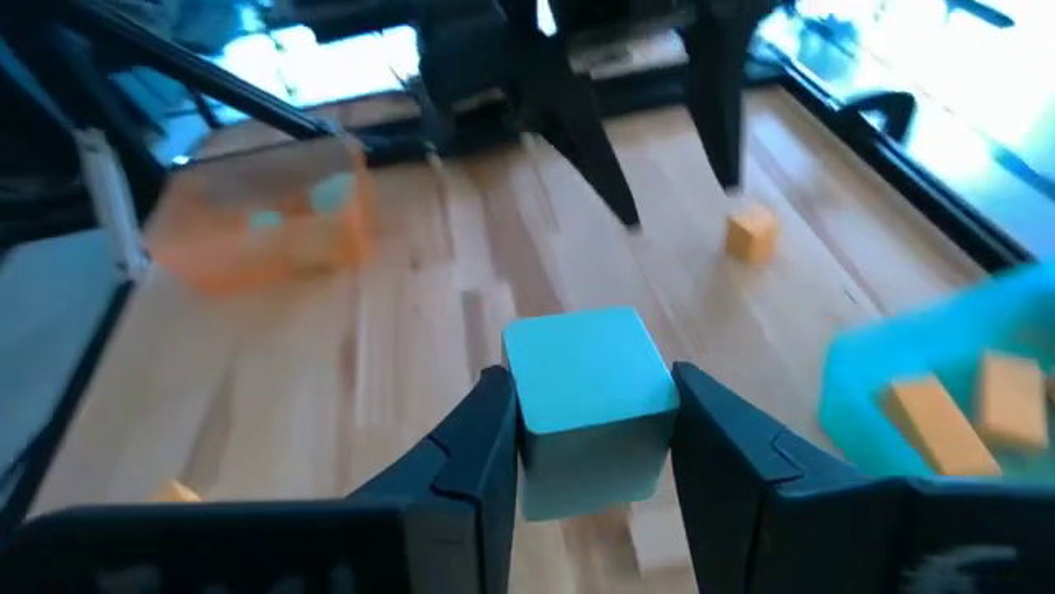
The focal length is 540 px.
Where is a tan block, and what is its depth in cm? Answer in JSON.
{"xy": [1009, 396], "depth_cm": 31.6}
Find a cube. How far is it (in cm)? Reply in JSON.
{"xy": [590, 377], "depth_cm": 9.6}
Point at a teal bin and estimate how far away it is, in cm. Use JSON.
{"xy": [998, 315], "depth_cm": 36.4}
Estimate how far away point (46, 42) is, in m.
0.457
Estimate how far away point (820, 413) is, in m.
0.341
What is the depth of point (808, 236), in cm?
46.2
